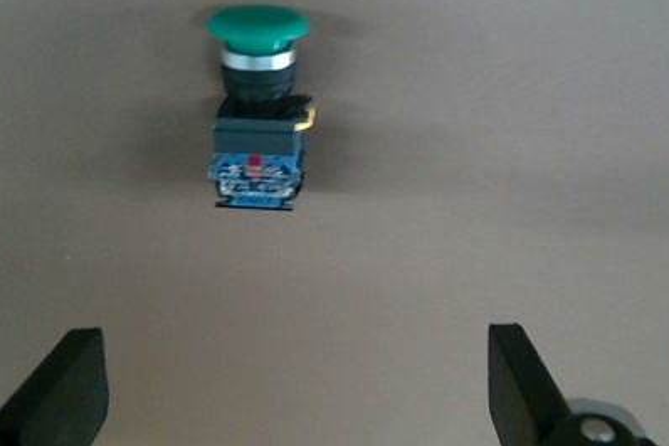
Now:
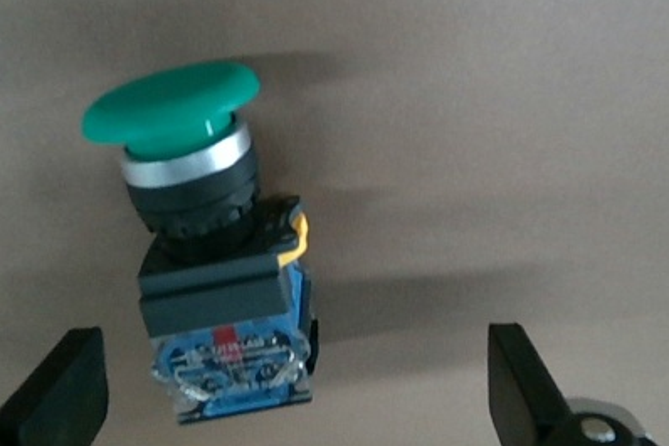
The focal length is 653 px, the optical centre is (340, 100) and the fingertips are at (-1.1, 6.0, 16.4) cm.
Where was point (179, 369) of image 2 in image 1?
[223, 174]
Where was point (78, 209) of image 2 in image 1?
[179, 72]
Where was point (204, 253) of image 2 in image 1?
[254, 112]
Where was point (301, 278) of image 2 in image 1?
[302, 144]
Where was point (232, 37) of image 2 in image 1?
out of view
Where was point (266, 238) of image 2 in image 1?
[290, 113]
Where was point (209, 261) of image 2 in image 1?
[256, 117]
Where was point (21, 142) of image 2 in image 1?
[157, 23]
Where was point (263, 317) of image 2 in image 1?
[278, 155]
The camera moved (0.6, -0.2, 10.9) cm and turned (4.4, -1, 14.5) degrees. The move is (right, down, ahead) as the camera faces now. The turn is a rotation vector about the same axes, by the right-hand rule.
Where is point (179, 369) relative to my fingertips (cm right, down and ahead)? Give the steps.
In image 1: (223, 174)
Lens distortion: small
Without the rotation = (223, 174) rotated by (-4.4, 1, -14.5) degrees = (262, 250)
Disparity in y = 250 - 369 = -119 px
Pixels from centre = 250 - 100 = 150 px
Depth = (focal length * move down - pixels from centre * move ahead) / disparity = (653 * (-0.2) - 150 * 10.9) / (-119) = (-130.6 - 1635) / (-119) = -1765.6 / (-119) = 14.8 cm
Right of the camera = (x - centre x) * depth / focal length = (179 - 340) * 14.8 / 653 = -3.6 cm
Down from the camera = (y - centre y) * depth / focal length = (369 - 100) * 14.8 / 653 = 6.1 cm
Offset = (right, down, depth) - fingertips = (-3.6, 6.1, 14.8) - (-1.1, 6.0, 16.4) = (-2.5, 0.1, -1.6) cm
Between the fingers? maybe
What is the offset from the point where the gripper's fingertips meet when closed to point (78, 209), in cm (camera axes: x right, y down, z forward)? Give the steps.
In image 1: (179, 72)
Lens distortion: small
Without the rotation = (179, 72) rotated by (-4.4, 1, -14.5) degrees = (195, 161)
Disparity in x = 195 - 78 = 117 px
Pixels from centre = 195 - 340 = -145 px
Depth = (focal length * move right - pixels from centre * move ahead) / disparity = (653 * 0.6 - (-145) * 10.9) / 117 = (391.8 - (-1580.5)) / 117 = 1972.3 / 117 = 16.9 cm
Right of the camera = (x - centre x) * depth / focal length = (78 - 340) * 16.9 / 653 = -6.8 cm
Down from the camera = (y - centre y) * depth / focal length = (209 - 100) * 16.9 / 653 = 2.8 cm
Offset = (right, down, depth) - fingertips = (-6.8, 2.8, 16.9) - (-1.1, 6.0, 16.4) = (-5.7, -3.2, 0.5) cm
Between the fingers? no
